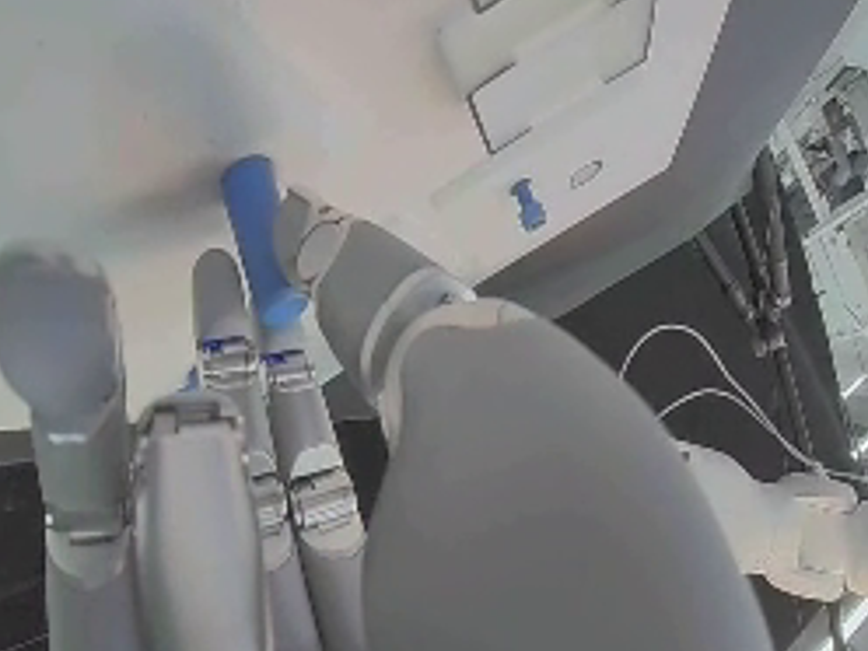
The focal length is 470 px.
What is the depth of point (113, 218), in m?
0.128
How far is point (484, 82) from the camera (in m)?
0.124
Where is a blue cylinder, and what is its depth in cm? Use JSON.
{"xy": [250, 183], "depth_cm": 12.5}
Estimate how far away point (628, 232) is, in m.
0.423
